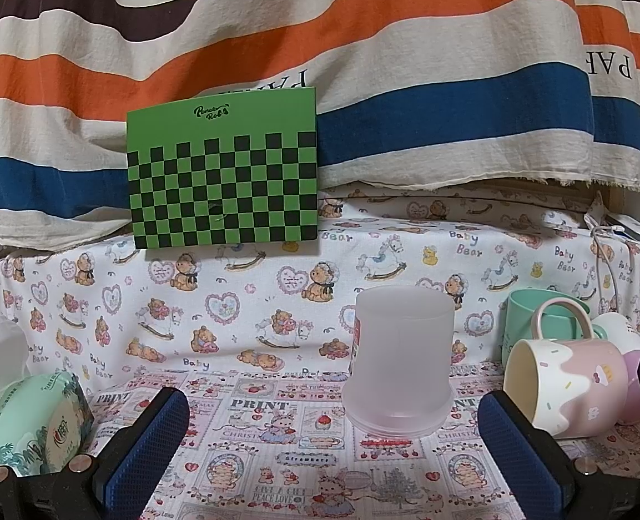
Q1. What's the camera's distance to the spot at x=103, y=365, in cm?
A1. That's 32.4 centimetres.

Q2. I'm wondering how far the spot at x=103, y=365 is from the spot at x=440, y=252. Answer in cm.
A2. My estimate is 38.7 centimetres.

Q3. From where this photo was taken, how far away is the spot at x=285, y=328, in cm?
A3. That's 31.6 centimetres.

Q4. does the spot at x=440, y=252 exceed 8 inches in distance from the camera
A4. yes

